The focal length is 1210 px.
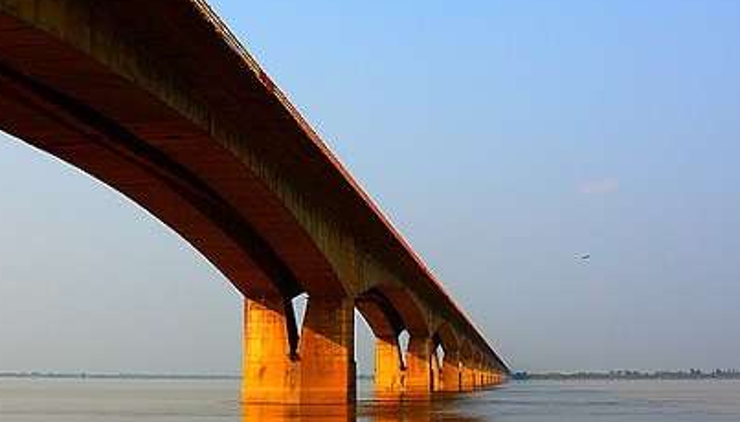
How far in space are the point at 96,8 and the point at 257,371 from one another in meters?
38.5

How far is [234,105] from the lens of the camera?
34.3 m

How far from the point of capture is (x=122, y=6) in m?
24.5

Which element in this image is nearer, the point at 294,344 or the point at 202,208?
the point at 202,208

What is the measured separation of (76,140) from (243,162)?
696 cm

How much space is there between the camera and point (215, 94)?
108 feet

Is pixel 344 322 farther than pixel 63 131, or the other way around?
pixel 344 322

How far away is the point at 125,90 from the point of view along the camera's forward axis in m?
26.9

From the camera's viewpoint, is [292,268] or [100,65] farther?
[292,268]

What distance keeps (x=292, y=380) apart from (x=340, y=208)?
438 inches

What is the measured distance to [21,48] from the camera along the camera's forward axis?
22011mm

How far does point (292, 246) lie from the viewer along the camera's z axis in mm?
51690

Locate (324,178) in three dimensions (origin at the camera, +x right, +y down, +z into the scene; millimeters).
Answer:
(-1791, -1249, 46854)

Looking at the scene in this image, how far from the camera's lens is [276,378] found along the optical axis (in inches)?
2374

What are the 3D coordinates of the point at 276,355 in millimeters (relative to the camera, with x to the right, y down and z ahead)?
(-4682, 7193, 60166)

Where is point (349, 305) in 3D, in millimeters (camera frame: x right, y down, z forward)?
(-1030, 4720, 60488)

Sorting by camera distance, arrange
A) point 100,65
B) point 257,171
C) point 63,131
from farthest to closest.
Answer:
1. point 257,171
2. point 63,131
3. point 100,65

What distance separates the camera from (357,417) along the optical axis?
52263mm

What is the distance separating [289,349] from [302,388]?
200cm

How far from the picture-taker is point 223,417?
2191 inches

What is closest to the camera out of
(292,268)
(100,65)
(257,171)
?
(100,65)

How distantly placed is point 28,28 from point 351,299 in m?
41.1

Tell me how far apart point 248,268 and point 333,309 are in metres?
6.18
